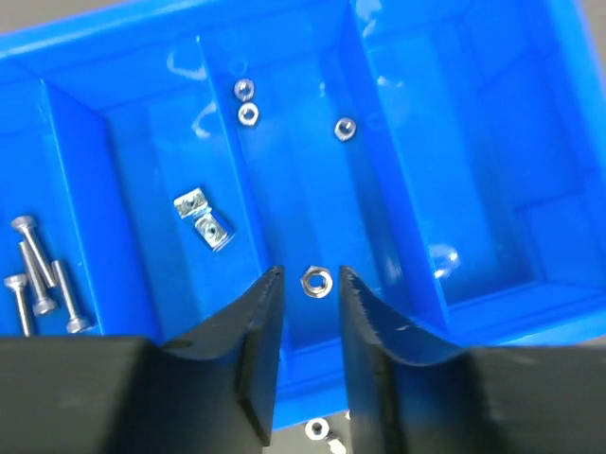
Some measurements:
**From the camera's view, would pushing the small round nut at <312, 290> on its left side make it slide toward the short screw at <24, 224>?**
no

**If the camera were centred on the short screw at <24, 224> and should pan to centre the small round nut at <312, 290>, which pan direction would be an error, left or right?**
left

